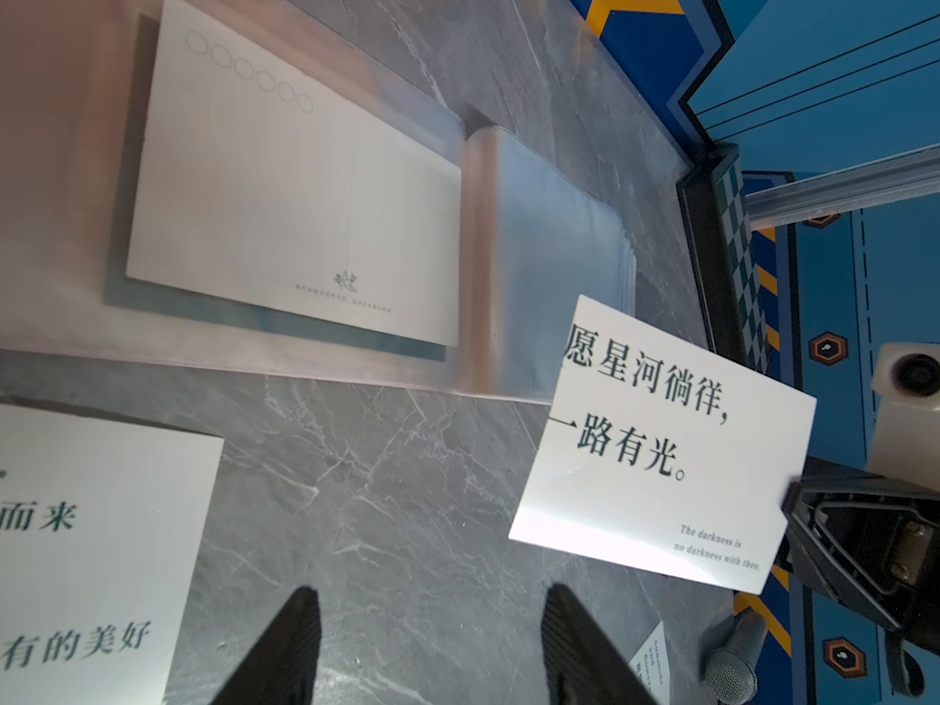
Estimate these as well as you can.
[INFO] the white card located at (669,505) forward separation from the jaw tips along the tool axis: 82 mm
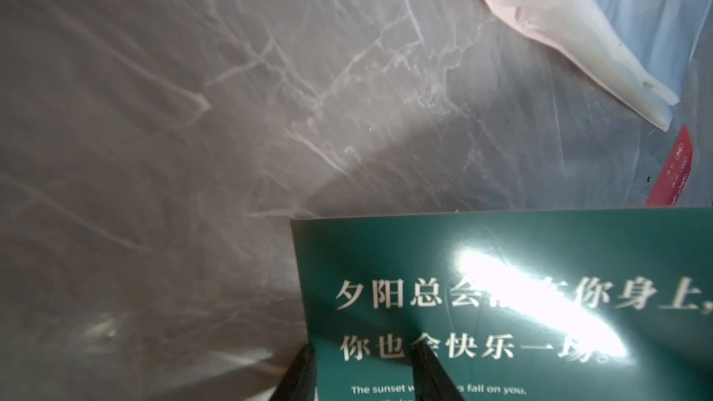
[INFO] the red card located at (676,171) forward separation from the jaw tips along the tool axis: 192 mm
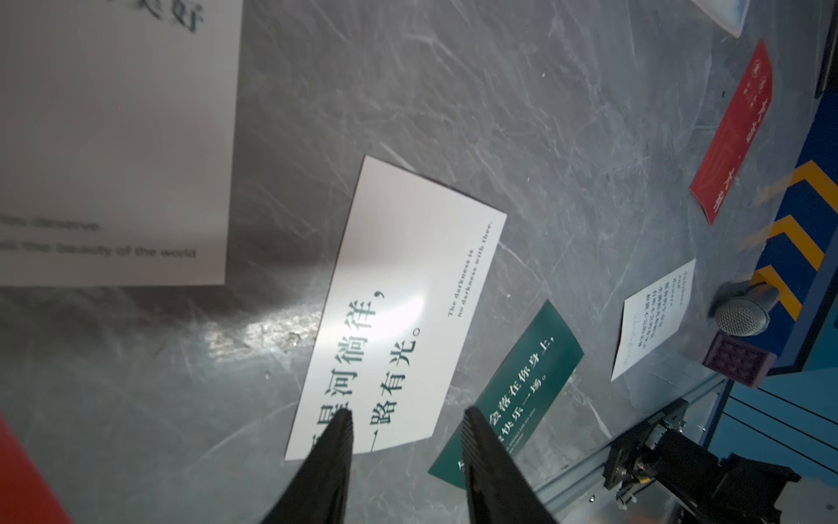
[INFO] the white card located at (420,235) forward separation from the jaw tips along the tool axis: 75 mm
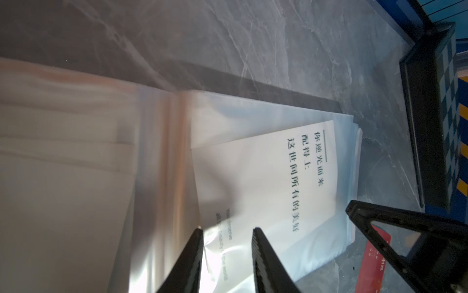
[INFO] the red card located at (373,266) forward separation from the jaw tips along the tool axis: 86 mm
